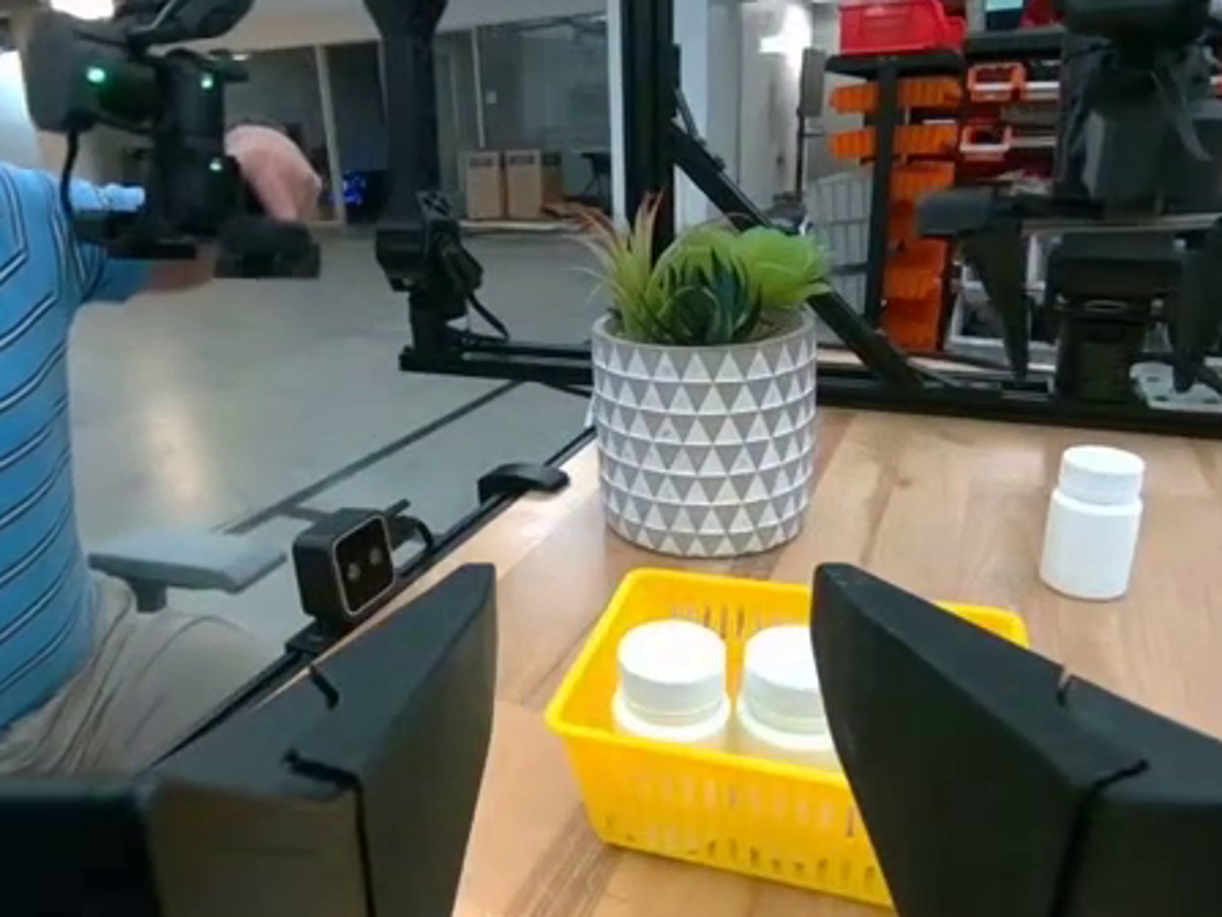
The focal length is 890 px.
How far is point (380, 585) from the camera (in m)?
0.473
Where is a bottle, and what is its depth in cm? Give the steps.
Location: (1097, 498)
Opposite edges: (1081, 595), (1107, 447)
Size in pixels = √((1107 - 1081)² + (595 - 447)²) = 150 px
True size ≈ 7.5 cm
Depth = focal length · true size / size in pixels = 890 · 7.5 / 150 = 44.5 cm
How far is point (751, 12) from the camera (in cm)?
387.8
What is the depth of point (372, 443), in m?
2.822
